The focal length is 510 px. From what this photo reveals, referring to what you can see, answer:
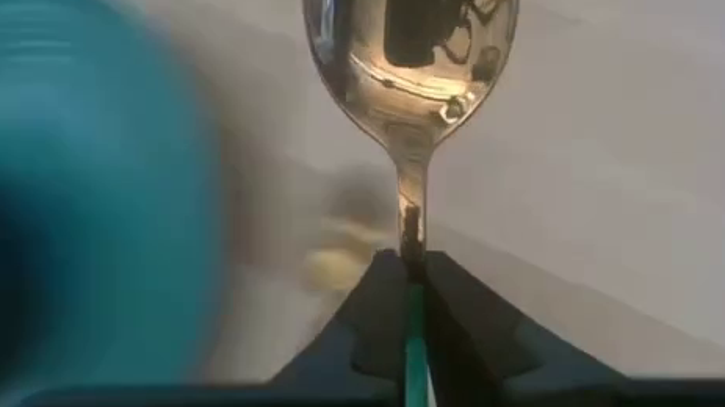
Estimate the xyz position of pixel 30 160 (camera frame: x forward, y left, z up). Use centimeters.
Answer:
(23.0, 15.0, 2.0)

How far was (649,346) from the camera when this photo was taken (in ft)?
0.567

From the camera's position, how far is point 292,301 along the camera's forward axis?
202 millimetres

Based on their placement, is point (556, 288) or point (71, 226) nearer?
point (556, 288)

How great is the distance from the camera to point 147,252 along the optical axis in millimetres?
212

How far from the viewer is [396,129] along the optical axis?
3.86 inches

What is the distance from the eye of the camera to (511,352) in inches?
2.52

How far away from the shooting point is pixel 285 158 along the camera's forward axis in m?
0.209

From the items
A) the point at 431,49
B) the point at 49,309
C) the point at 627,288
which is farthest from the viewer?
the point at 49,309

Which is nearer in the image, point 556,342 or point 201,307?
point 556,342

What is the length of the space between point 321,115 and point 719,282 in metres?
0.156

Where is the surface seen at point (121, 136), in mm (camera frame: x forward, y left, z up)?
(218, 104, 29)

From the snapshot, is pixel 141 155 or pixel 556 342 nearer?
pixel 556 342

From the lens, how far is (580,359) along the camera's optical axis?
0.063 m

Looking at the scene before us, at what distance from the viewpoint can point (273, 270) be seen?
205 millimetres

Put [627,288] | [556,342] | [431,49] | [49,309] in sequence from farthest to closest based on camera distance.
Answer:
[49,309] > [627,288] > [431,49] > [556,342]

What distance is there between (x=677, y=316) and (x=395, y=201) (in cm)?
10.6

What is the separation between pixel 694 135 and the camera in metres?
0.176

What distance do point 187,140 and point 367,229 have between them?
3.43 inches

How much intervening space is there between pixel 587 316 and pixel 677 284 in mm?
32

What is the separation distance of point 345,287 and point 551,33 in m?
0.125

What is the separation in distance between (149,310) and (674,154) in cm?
20.9

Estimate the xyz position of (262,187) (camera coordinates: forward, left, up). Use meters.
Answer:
(0.210, 0.041, 0.007)
